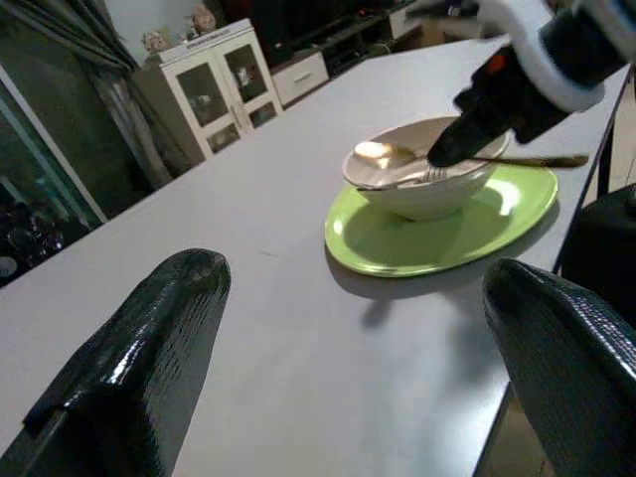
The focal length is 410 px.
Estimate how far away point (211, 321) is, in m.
0.089
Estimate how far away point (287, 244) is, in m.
0.432
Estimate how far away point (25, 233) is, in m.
0.834
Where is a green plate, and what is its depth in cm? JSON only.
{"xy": [374, 242], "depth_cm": 38.0}
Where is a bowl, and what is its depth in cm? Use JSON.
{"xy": [415, 201], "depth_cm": 34.9}
